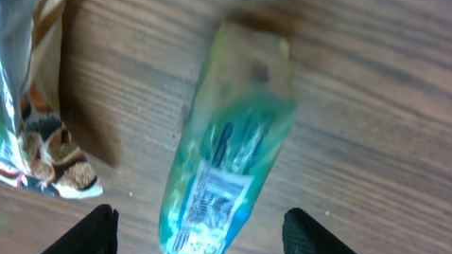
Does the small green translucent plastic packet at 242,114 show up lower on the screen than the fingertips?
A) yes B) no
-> B
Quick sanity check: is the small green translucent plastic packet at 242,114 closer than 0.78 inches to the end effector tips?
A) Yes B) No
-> B
